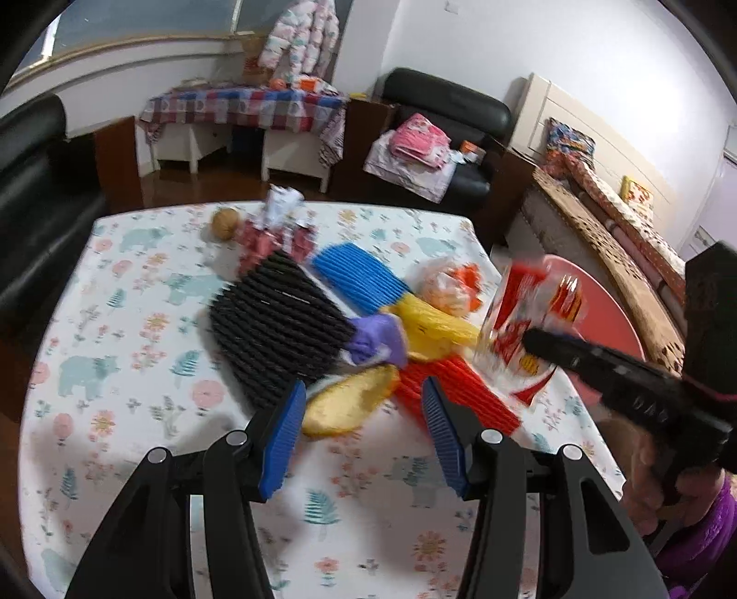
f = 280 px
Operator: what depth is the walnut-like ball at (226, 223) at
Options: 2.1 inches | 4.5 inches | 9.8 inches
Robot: 9.8 inches
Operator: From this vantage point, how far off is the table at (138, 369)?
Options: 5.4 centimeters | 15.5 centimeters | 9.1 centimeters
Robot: 15.5 centimeters
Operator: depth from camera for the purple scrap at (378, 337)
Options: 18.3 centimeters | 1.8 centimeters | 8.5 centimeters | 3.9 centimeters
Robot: 18.3 centimeters
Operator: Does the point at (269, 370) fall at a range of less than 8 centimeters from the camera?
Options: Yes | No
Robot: No
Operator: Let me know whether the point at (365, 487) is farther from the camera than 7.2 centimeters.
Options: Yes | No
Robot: Yes
